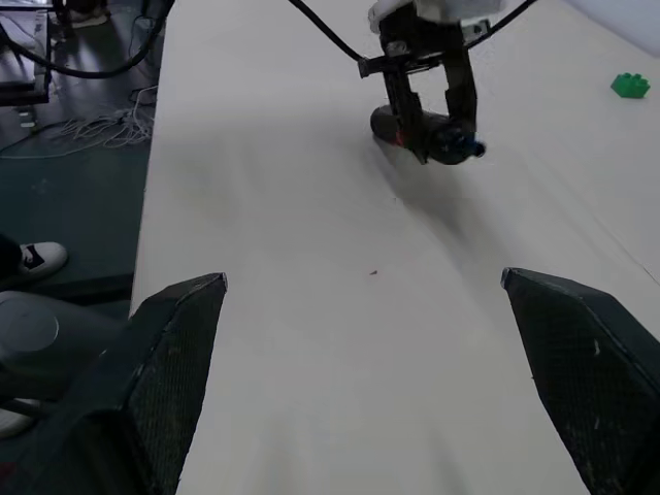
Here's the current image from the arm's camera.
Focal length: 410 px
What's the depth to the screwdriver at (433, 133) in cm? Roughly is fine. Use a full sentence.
Measured from the camera, the screwdriver at (433, 133) is 29 cm away.
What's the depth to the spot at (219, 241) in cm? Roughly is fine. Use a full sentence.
Measured from the camera, the spot at (219, 241) is 30 cm away.
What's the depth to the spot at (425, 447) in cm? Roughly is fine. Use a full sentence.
Measured from the camera, the spot at (425, 447) is 21 cm away.
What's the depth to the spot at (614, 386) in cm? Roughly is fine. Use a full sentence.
Measured from the camera, the spot at (614, 386) is 6 cm away.
